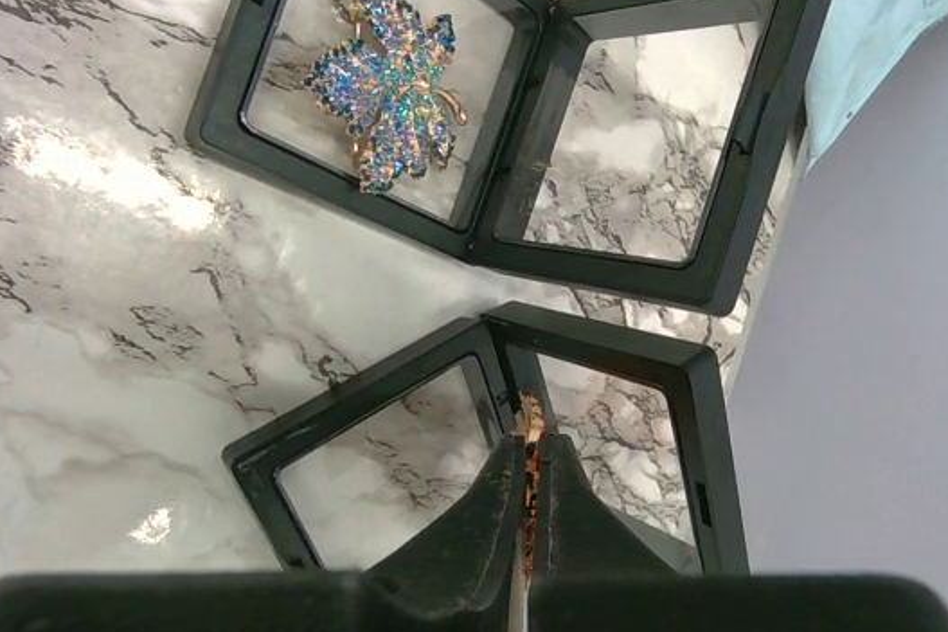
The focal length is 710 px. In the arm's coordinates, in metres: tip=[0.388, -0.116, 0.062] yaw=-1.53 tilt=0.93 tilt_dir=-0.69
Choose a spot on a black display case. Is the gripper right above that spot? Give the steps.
Black display case: pixel (554, 31)
Going straight down, the gripper lands at: (417, 403)
Offset right in the picture ≈ 0.033 m
Offset up in the picture ≈ 0.092 m
Picture right, in the arm's axes = (cos(yaw), sin(yaw)) = (cos(-1.53), sin(-1.53)) = (0.041, -0.999)
Picture up, in the arm's axes = (-sin(yaw), cos(yaw)) = (0.999, 0.041)
Move = offset right × picture right + offset up × picture up = 0.033 × (0.041, -0.999) + 0.092 × (0.999, 0.041) = (0.093, -0.029) m
Goal = tip + move = (0.388, -0.116) + (0.093, -0.029) = (0.481, -0.145) m
Length of the move = √(0.093² + (-0.029)²) = 0.097 m
Lined up (within 0.02 m)? 0.097 ≥ 0.02, so no
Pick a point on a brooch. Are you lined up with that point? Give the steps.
Brooch: pixel (375, 80)
Going straight down, the gripper lands at: (417, 403)
Offset right in the picture ≈ -0.017 m
Offset up in the picture ≈ 0.076 m
Picture right, in the arm's axes = (cos(yaw), sin(yaw)) = (cos(-1.53), sin(-1.53)) = (0.041, -0.999)
Picture up, in the arm's axes = (-sin(yaw), cos(yaw)) = (0.999, 0.041)
Move = offset right × picture right + offset up × picture up = -0.017 × (0.041, -0.999) + 0.076 × (0.999, 0.041) = (0.075, 0.020) m
Goal = tip + move = (0.388, -0.116) + (0.075, 0.020) = (0.463, -0.096) m
Length of the move = √(0.075² + 0.020²) = 0.078 m
Lined up (within 0.02 m)? 0.078 ≥ 0.02, so no
